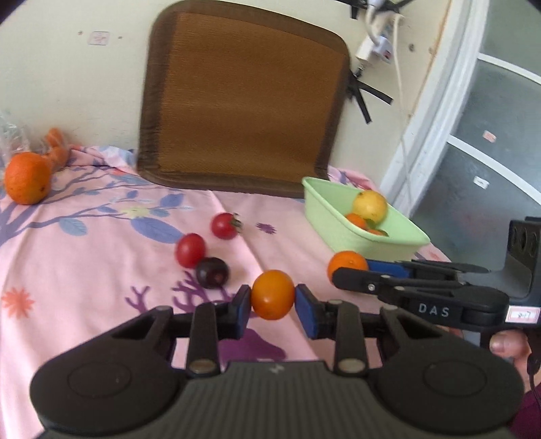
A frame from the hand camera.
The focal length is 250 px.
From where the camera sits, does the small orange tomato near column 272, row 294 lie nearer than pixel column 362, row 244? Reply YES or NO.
YES.
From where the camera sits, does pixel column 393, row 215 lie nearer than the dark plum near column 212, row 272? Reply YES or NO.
NO.
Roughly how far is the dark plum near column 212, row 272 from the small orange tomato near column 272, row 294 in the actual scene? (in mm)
76 mm.
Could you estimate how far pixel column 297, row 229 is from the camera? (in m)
0.343 m.
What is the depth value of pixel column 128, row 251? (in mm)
204 mm.
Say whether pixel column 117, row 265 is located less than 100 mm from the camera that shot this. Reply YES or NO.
NO.
